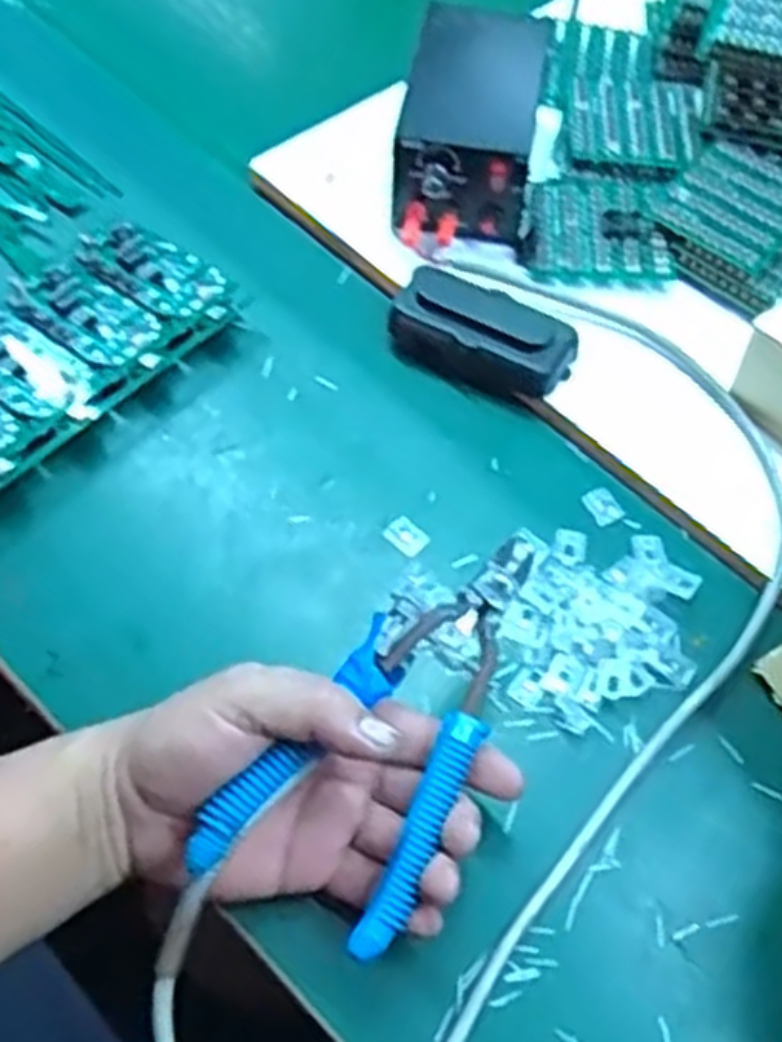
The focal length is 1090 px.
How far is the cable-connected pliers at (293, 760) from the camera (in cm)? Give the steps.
Edges: (533, 556), (348, 947)
True size across the view ≈ 18.6 cm
Size in pixels = sqrt((533 - 348)^2 + (947 - 556)^2) = 433 px
Depth = focal length * true size / size in pixels = 1090 * 18.6 / 433 = 46.8 cm
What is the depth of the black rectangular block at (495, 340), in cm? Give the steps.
Edges: (392, 303), (569, 373)
True size across the view ≈ 11.1 cm
Size in pixels = sqrt((569 - 392)^2 + (373 - 303)^2) = 190 px
Depth = focal length * true size / size in pixels = 1090 * 11.1 / 190 = 63.7 cm
